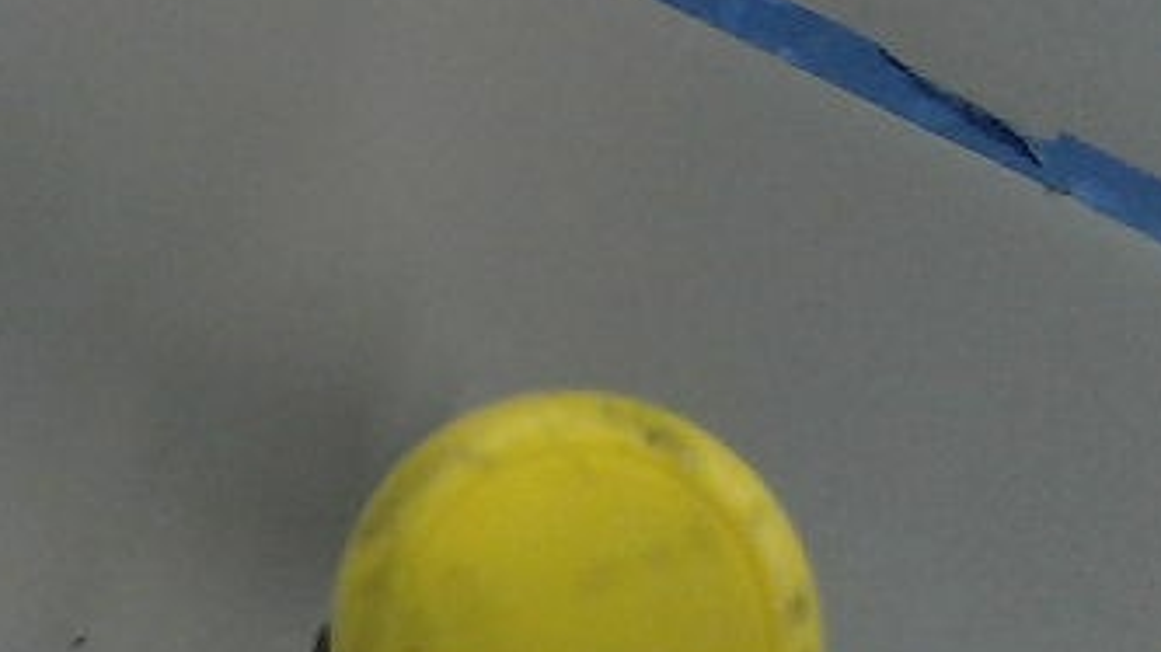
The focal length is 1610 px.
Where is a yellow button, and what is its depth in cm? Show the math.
Pixel: (580, 629)
Opposite edges: (332, 646), (821, 646)
Apparent size = 821 − 332 = 489 px
True size ≈ 4.0 cm
Distance from the camera = focal length × true size / apparent size = 1610 × 4.0 / 489 = 13.2 cm
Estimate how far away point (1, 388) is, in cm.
22.8
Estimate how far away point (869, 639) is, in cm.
23.5
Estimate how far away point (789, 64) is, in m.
0.26
